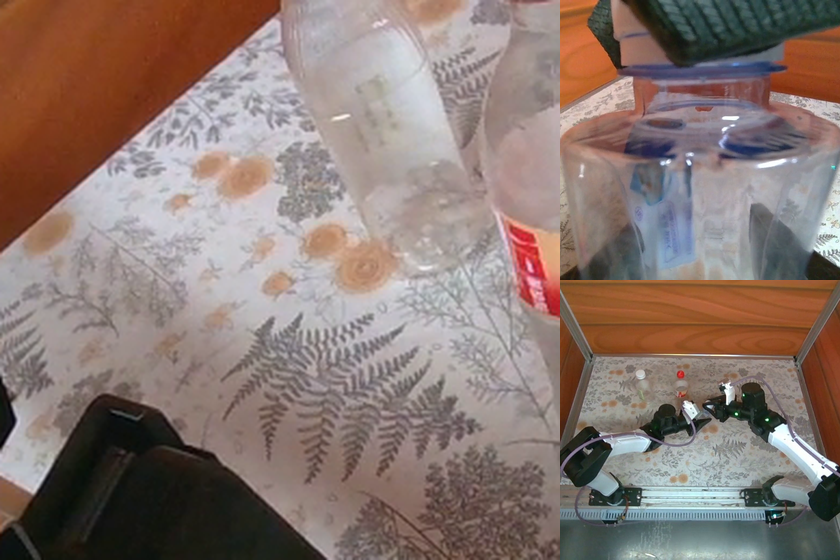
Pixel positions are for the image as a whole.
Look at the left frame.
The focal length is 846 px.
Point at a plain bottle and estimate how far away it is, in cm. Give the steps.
Pixel: (366, 94)
Edge pixels: (309, 108), (425, 55)
Apparent span = sqrt((425 - 309)^2 + (108 - 55)^2) = 128 px
Real span: about 5.7 cm
Depth = focal length * real span / apparent span = 846 * 5.7 / 128 = 37.7 cm
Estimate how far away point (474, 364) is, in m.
0.421
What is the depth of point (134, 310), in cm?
55.8
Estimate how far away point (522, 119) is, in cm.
22.6
